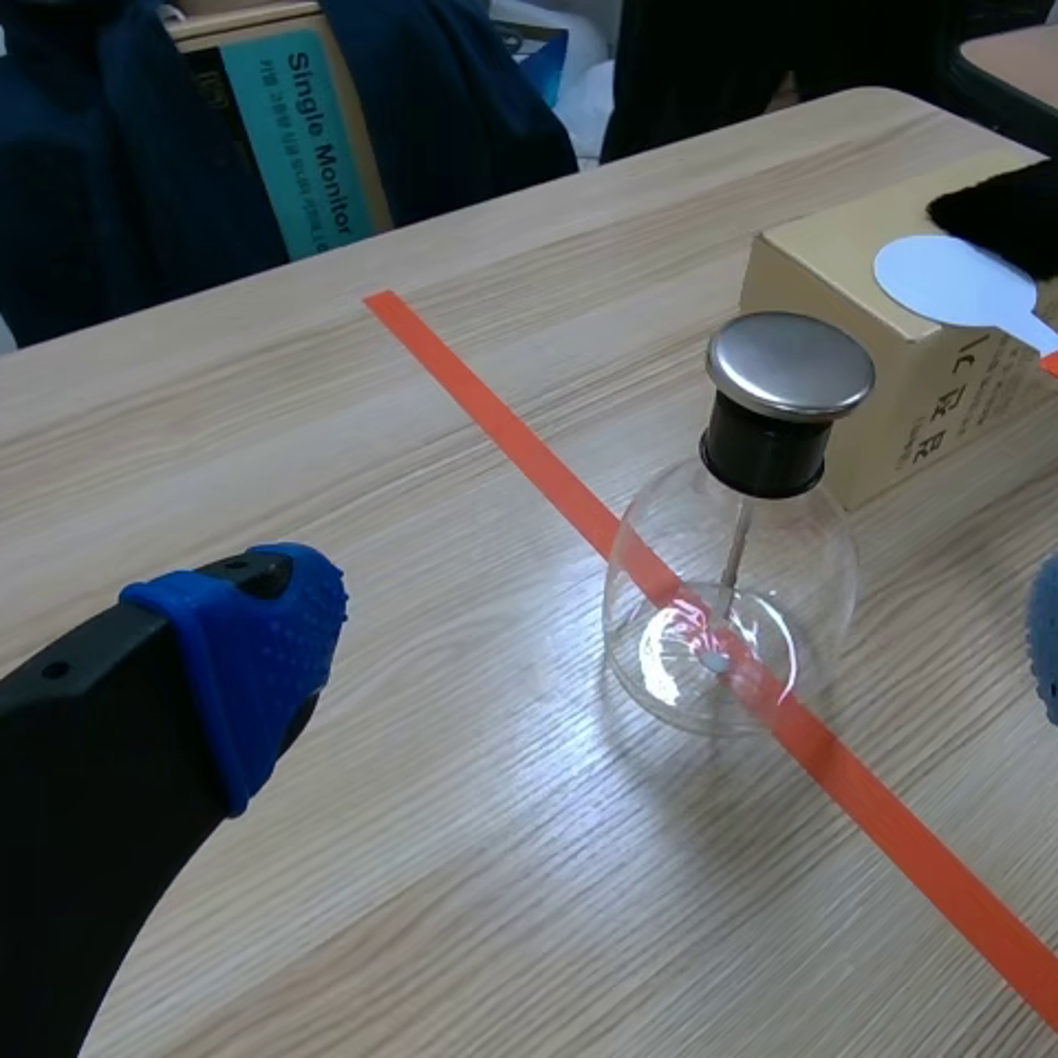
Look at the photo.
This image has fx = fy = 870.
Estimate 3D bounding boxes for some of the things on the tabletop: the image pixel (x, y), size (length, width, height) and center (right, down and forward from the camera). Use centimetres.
- clear glass bottle: [730, 587], [8.7, 5.8, 15.2], [7.1, 1.1, 29.3] cm

